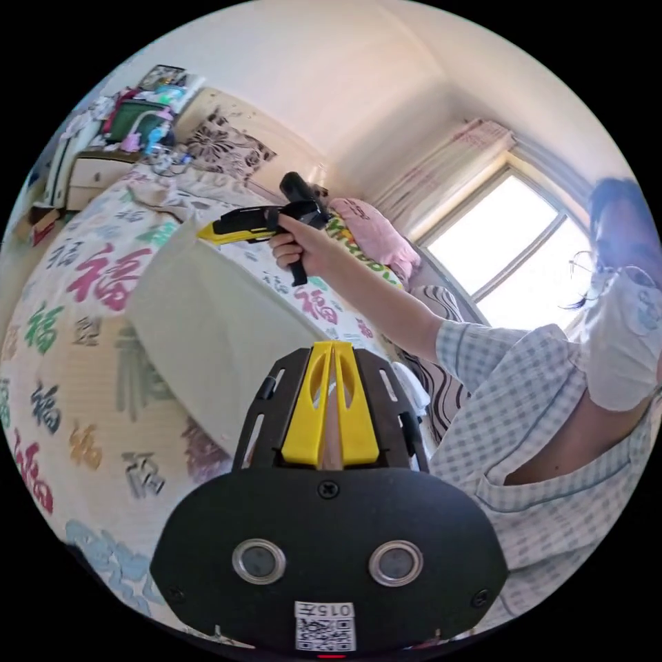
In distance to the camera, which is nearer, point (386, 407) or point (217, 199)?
point (386, 407)

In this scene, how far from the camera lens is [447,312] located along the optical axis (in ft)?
3.954

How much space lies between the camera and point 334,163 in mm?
1672

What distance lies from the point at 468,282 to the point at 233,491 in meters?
2.307

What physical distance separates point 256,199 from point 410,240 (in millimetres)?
1634

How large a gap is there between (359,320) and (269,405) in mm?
1146

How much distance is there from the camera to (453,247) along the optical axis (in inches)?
70.52

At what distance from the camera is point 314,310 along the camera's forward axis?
867 mm

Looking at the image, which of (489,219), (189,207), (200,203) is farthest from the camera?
(489,219)

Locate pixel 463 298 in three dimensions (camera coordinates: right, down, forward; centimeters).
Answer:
(121.2, -35.2, 154.6)

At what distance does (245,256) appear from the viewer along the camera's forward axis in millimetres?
761

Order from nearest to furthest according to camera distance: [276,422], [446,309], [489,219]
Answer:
[276,422] → [446,309] → [489,219]

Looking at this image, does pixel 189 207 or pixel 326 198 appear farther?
pixel 326 198

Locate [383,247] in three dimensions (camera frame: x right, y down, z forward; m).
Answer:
(0.402, -0.718, 1.428)

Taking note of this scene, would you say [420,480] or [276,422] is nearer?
[420,480]

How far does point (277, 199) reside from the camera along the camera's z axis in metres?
1.691

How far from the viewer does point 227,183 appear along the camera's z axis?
0.977 meters

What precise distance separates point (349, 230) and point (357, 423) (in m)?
1.760

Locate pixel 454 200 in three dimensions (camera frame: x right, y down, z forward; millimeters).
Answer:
(1351, -1521, 1580)

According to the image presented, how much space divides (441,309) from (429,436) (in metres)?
0.833

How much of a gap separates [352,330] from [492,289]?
163.4 centimetres

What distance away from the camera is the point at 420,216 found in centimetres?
170.0

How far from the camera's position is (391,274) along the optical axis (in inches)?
56.10
